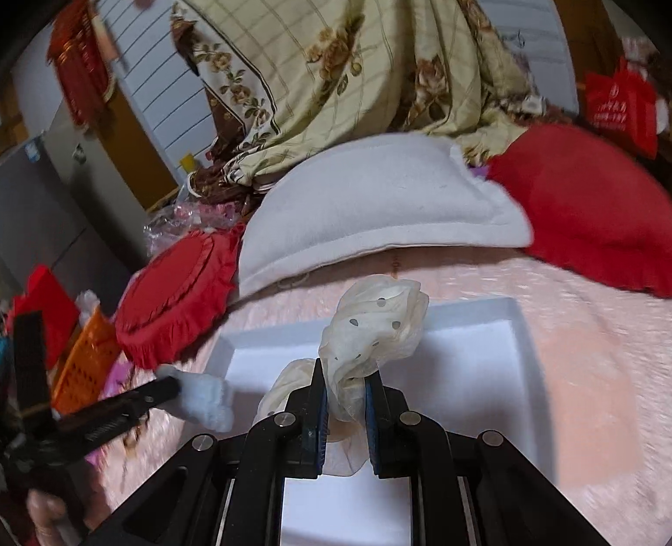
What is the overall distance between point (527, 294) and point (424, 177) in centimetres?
16.7

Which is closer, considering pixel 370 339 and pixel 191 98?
pixel 370 339

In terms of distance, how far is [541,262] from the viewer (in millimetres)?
238

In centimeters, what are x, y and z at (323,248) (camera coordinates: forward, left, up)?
(30.9, 1.5, 2.8)

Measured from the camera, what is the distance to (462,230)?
24.9cm

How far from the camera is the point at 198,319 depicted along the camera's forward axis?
0.33m

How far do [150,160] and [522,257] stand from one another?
1419 mm

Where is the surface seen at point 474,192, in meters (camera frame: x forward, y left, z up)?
(0.253, -0.148, 0.089)

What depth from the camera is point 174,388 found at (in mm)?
184

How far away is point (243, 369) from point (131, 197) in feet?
4.70

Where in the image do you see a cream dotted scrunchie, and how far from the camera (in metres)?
(376, 320), 0.105 metres

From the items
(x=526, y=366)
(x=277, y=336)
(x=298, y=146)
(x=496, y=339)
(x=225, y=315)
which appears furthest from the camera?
(x=298, y=146)

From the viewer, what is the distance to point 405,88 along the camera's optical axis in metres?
0.61

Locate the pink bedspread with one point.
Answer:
(599, 360)

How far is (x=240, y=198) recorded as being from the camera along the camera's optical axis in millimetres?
783

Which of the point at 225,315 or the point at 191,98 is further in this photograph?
the point at 191,98

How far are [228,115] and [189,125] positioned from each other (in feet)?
1.10

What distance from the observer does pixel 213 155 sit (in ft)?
2.78

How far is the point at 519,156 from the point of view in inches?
12.39
